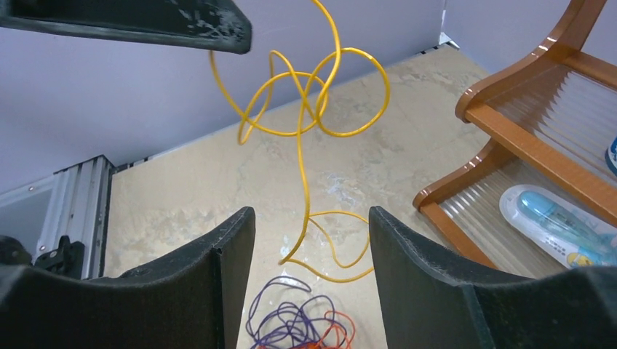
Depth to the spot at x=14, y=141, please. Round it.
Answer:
53 centimeters
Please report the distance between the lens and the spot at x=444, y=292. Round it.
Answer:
6 centimeters
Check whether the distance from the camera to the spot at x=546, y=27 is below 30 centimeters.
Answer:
no
